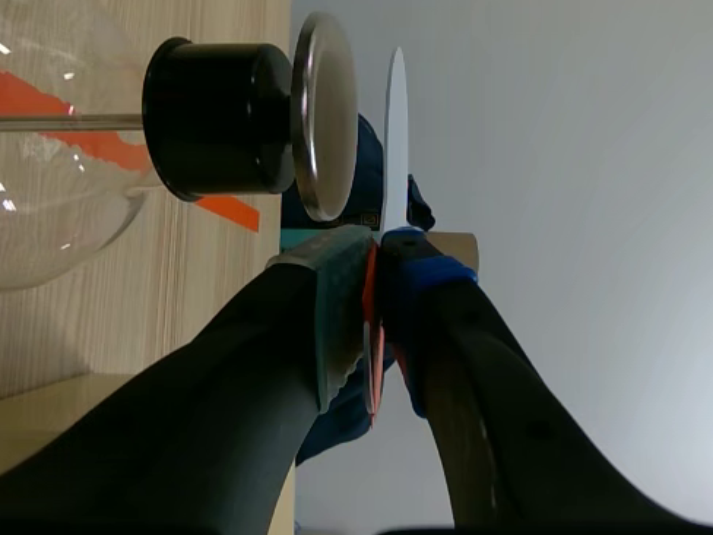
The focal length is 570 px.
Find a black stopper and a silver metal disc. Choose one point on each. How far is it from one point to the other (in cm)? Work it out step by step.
Black stopper: at (216, 119), depth ≈ 12.4 cm
Silver metal disc: at (328, 113), depth ≈ 13.6 cm
Difference in the image plane ≈ 2.2 cm
Depth difference = 13.6 − 12.4 = 1.2 cm
Distance = √(difference in the image plane² + depth difference²) = √(2.2² + 1.2²) = 2.5 cm
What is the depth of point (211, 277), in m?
0.425
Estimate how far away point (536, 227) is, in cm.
122.7
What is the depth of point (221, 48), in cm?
13.1
